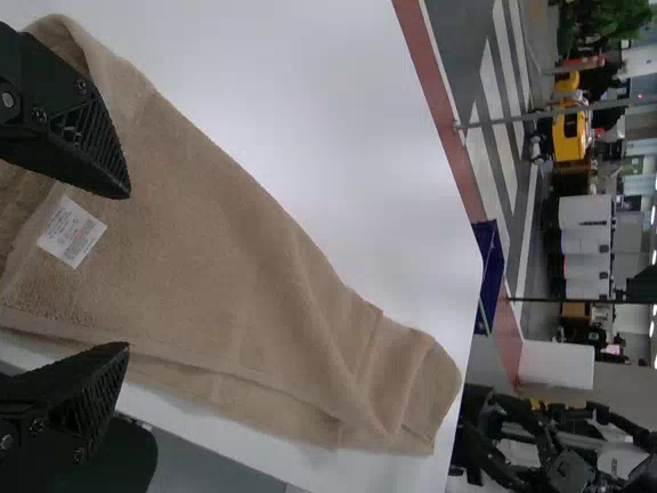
Q1. Set the gripper width for the white tag at [72, 233]: how wide is it?
A1. About 26 millimetres

Q2. Next: the white tag at [72, 233] or the towel, which is closer to the camera?
A2. The white tag

